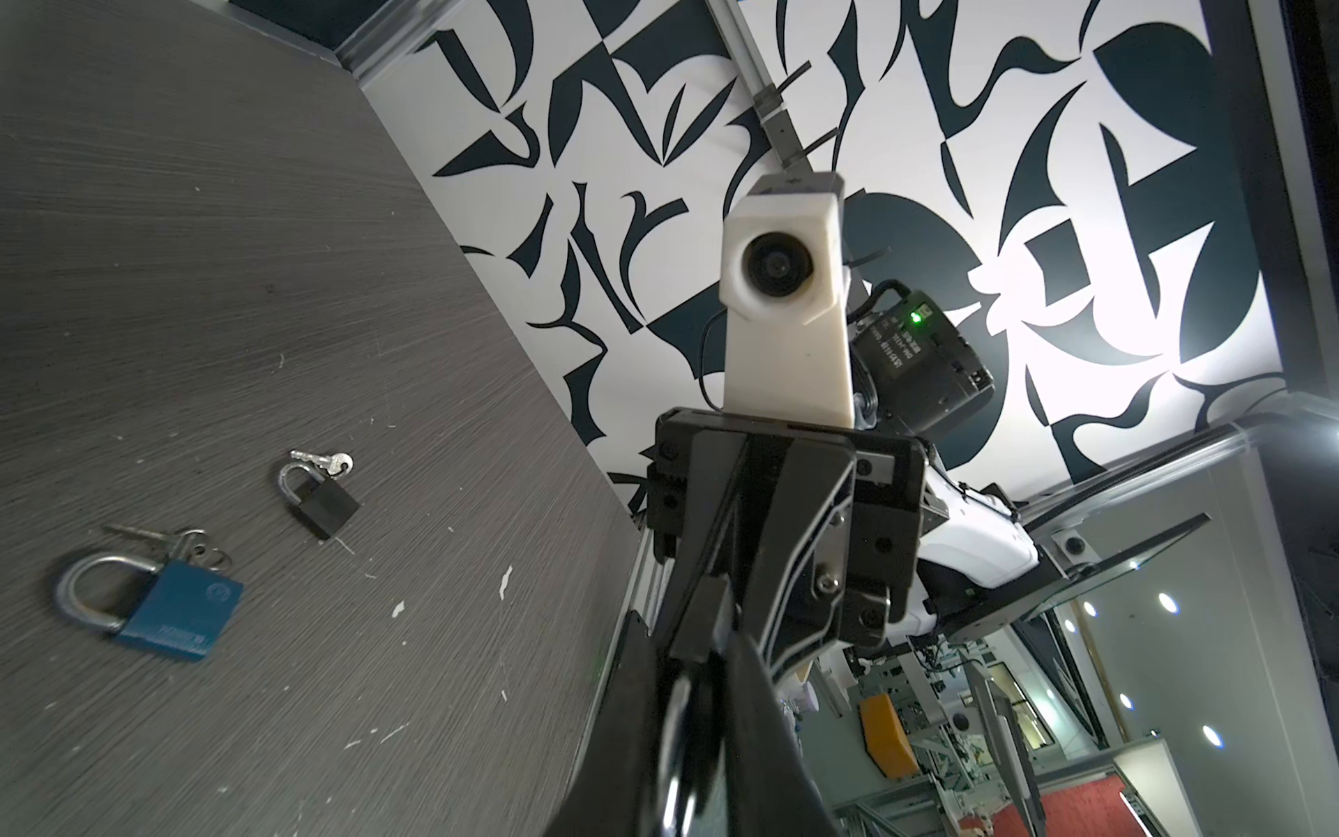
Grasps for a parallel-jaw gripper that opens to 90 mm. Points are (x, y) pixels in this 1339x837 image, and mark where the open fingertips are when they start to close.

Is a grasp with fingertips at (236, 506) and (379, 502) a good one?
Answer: Yes

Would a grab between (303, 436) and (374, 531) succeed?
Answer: No

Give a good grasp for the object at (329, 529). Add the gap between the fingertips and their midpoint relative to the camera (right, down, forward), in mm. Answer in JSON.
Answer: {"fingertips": [[280, 524], [339, 474]], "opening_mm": 53, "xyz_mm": [-255, 62, 318]}

